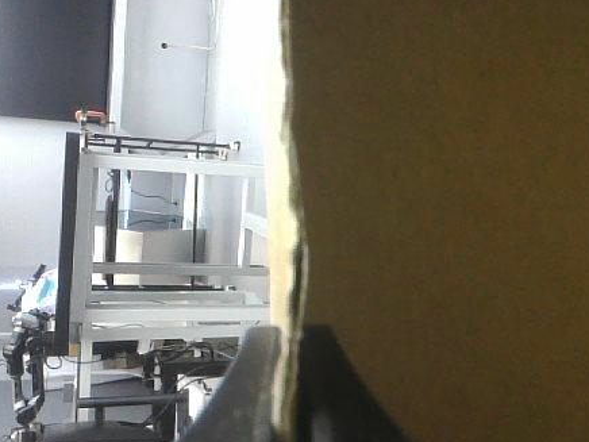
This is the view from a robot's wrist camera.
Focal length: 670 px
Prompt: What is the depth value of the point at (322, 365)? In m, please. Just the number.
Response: 0.100

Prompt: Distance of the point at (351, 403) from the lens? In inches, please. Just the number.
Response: 3.5

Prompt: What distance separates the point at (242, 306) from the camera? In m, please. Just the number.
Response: 2.686

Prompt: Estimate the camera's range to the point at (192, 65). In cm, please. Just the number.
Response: 420.0

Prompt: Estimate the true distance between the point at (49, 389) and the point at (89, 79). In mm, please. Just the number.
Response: 1964

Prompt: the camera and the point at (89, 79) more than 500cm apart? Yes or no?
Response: No

